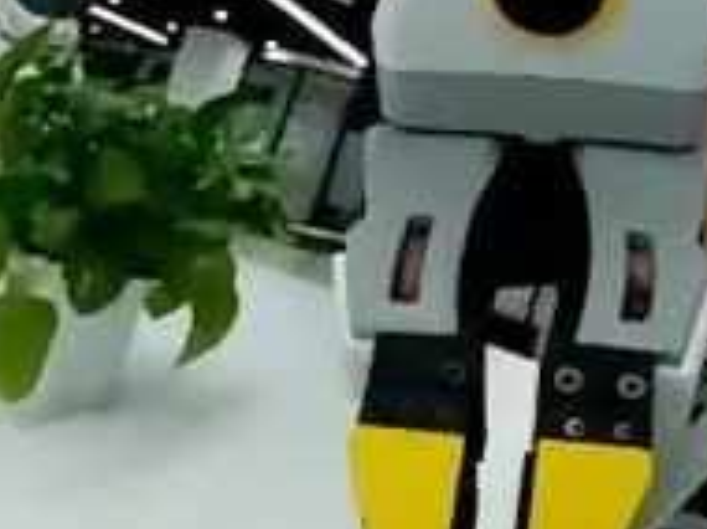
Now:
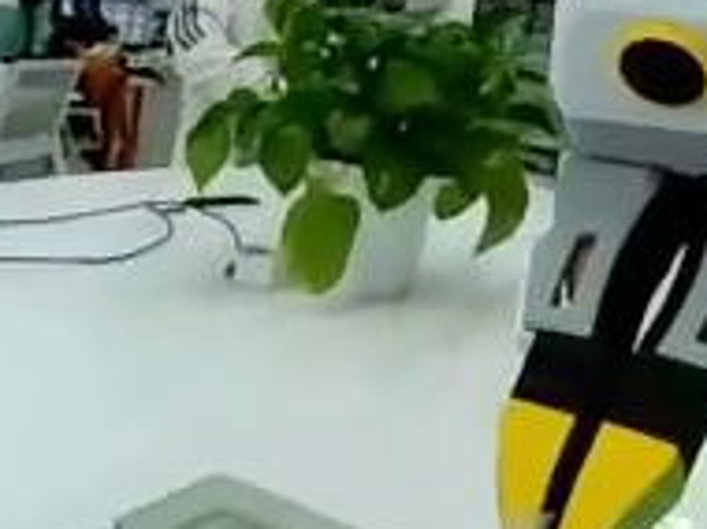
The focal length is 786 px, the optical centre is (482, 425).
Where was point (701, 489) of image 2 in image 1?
out of view
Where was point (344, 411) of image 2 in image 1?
out of view
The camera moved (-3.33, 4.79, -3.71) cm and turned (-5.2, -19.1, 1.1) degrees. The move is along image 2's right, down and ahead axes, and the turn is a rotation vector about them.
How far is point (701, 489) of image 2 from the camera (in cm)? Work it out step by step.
In image 1: out of view, so can't triangulate
Depth ≈ 50.7 cm
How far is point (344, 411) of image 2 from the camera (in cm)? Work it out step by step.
In image 1: out of view, so can't triangulate
Depth ≈ 50.5 cm
